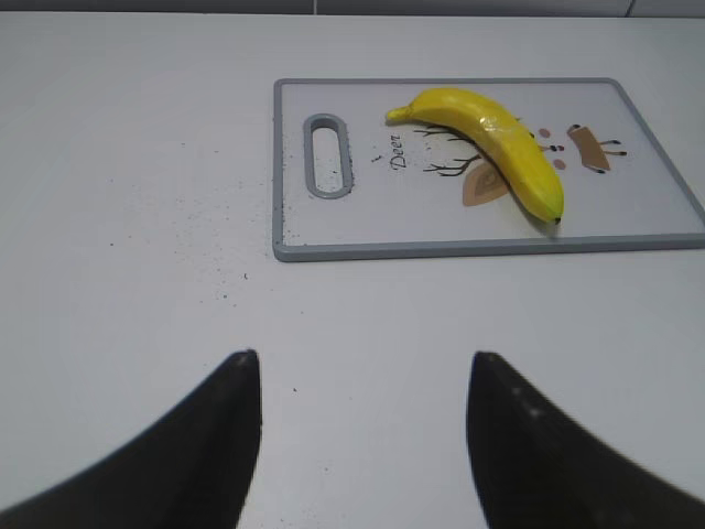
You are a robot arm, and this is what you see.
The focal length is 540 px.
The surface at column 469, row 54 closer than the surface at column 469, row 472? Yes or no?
No
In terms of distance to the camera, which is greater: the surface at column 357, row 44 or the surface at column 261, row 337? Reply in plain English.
I think the surface at column 357, row 44.
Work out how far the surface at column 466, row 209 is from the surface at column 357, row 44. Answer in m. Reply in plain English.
Around 0.264 meters, point to point.
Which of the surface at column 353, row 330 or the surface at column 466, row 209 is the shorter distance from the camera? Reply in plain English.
Looks like the surface at column 353, row 330.
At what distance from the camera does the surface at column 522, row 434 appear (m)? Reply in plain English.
Estimated at 0.088 meters.
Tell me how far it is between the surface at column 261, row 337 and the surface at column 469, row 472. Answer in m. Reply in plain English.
About 0.157 meters apart.
